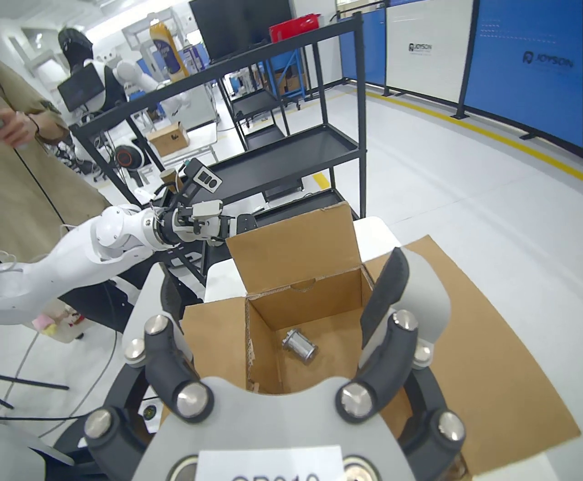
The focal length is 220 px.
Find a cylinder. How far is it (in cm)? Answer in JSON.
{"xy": [299, 346], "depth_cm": 44.4}
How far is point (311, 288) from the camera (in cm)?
40.8
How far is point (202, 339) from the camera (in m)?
0.363
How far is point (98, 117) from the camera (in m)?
0.495
